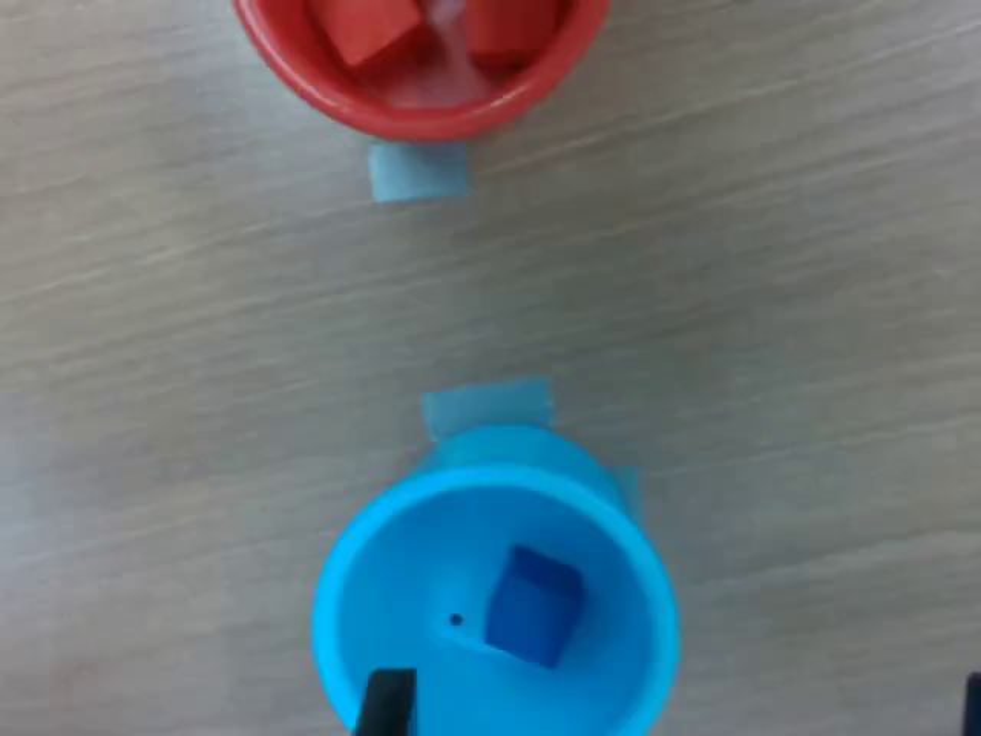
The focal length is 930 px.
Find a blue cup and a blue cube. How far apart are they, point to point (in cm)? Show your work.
Blue cup: at (410, 578), depth ≈ 31.9 cm
Blue cube: at (537, 604), depth ≈ 29.9 cm
Gap across the image ≈ 4.2 cm
Depth gap = 31.9 − 29.9 = 2.0 cm
Total distance = √(gap across the image² + depth gap²) = √(4.2² + 2.0²) = 4.7 cm
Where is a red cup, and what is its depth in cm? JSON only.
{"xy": [284, 34], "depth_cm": 23.1}
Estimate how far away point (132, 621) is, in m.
0.346
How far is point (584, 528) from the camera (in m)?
0.312
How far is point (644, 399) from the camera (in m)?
0.315
